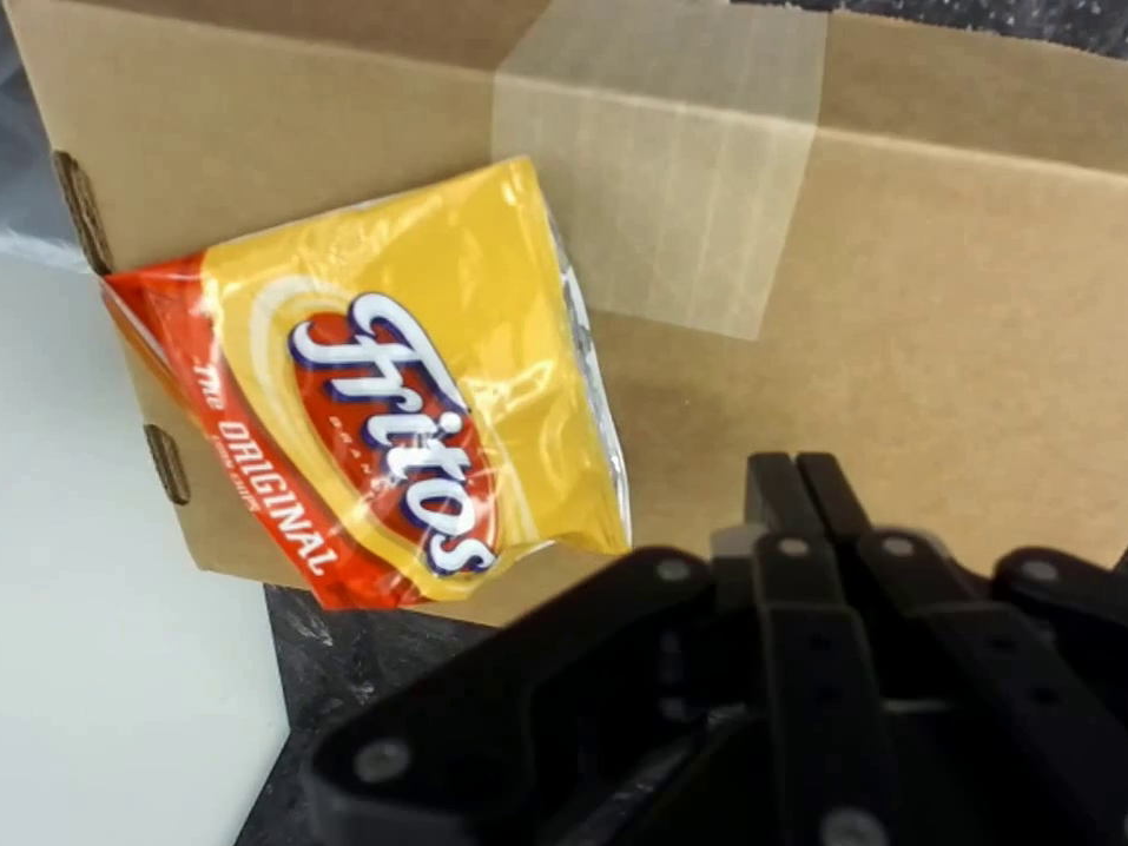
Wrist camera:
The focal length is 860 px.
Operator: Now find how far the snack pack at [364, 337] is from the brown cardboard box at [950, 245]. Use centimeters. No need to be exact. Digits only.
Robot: 15
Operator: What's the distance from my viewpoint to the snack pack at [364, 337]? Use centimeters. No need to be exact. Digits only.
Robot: 23
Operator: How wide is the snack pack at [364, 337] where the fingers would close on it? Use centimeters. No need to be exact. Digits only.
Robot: 11
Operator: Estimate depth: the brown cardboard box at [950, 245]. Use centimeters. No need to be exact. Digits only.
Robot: 21
